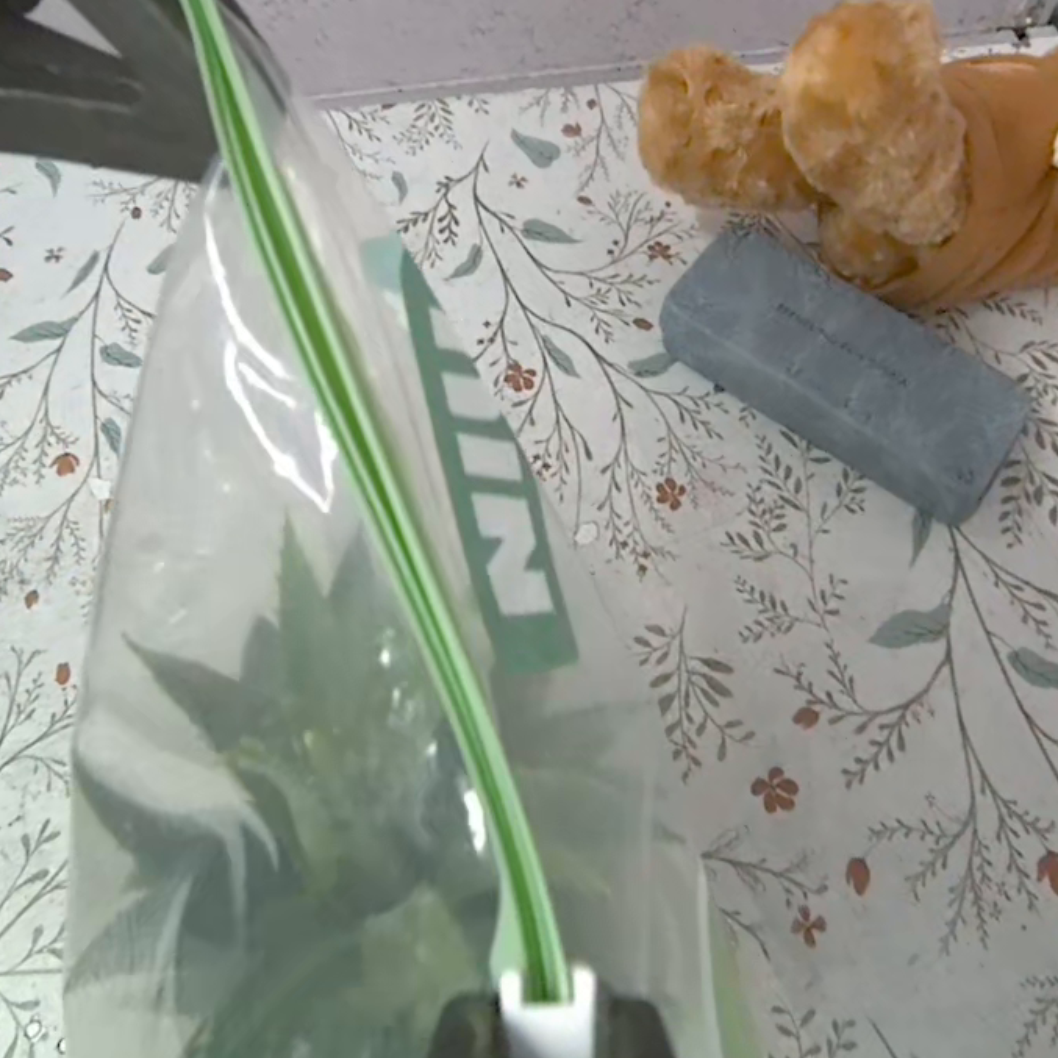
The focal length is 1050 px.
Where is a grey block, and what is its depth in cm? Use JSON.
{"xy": [830, 360], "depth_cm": 47.2}
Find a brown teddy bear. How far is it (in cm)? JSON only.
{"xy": [986, 178], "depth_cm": 44.8}
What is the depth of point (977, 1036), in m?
0.364
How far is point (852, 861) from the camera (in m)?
0.392
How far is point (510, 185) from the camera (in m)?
0.570
